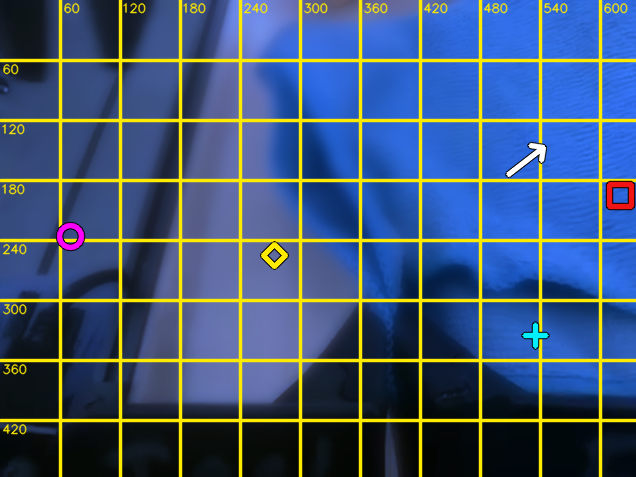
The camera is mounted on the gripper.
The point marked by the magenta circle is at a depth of 168.4 cm.
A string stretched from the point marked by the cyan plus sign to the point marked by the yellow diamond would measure 9.6 cm.
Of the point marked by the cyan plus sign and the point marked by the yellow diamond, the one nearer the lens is the point marked by the cyan plus sign.
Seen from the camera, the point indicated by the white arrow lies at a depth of 13.0 cm.
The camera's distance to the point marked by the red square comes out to 11.6 cm.
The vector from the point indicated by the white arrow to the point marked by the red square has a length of 2.6 cm.
